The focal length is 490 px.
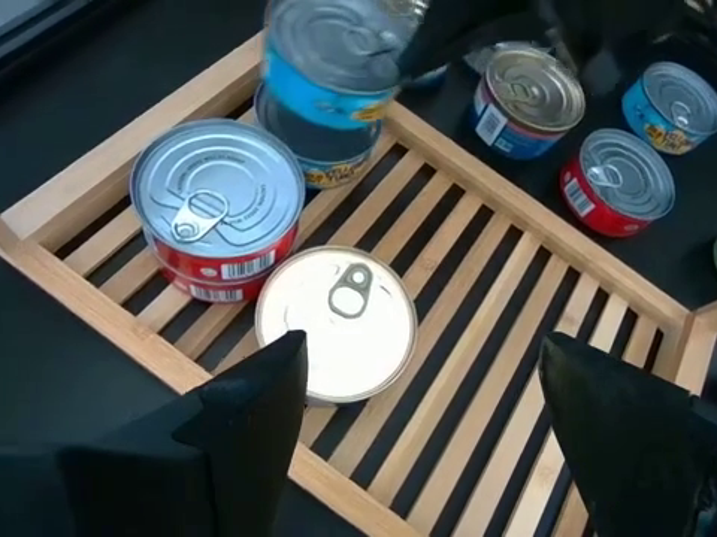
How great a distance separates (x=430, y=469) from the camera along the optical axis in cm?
28.2

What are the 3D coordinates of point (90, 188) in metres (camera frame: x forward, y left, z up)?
(0.284, 0.153, 0.046)

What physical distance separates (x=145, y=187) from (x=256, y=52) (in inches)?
6.24

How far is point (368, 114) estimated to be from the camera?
0.931 feet

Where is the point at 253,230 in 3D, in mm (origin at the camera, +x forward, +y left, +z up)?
(250, 53, 19)

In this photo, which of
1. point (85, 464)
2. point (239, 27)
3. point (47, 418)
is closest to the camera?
point (85, 464)

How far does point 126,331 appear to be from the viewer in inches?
10.42

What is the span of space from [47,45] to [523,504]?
17.01 inches

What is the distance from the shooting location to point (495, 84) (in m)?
0.37

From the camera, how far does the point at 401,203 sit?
1.171ft

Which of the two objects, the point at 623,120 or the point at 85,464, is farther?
the point at 623,120

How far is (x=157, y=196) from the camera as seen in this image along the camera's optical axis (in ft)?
0.81

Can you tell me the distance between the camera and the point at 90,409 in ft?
0.85

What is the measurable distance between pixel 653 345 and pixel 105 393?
1.207ft

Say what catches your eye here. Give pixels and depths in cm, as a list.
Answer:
- red-labelled tin (217,202): 25.2 cm
- cream-lidded tin (339,322): 25.8 cm
- blue-and-yellow tin (324,142): 29.8 cm

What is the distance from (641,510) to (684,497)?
0.038ft

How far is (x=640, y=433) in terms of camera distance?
0.229 ft

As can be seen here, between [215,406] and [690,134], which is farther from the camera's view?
[690,134]
